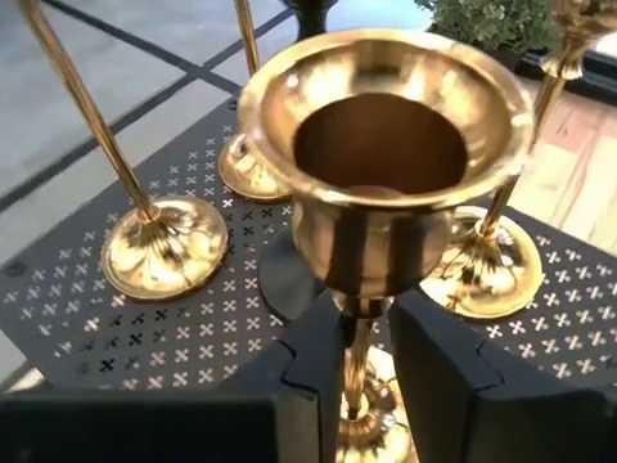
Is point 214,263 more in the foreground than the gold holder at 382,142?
No
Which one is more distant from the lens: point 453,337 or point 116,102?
Point 116,102
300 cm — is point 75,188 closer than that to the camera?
Yes
